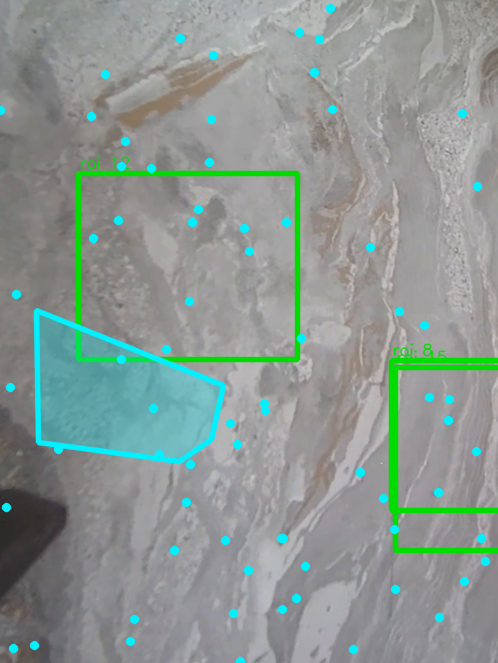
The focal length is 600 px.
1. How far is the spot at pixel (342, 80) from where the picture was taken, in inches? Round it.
About 8 in.
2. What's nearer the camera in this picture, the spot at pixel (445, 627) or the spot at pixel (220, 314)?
It looks like the spot at pixel (220, 314) is nearer.
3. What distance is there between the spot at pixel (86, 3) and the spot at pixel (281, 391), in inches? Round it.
About 5 in, straight-line.
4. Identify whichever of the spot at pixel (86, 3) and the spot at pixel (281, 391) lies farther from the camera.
The spot at pixel (281, 391), it's more distant.
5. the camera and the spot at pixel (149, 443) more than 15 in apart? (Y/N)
N
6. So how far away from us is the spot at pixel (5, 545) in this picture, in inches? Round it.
About 4 in from the camera.
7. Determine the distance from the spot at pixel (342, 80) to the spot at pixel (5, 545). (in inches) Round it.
It's about 7 in.
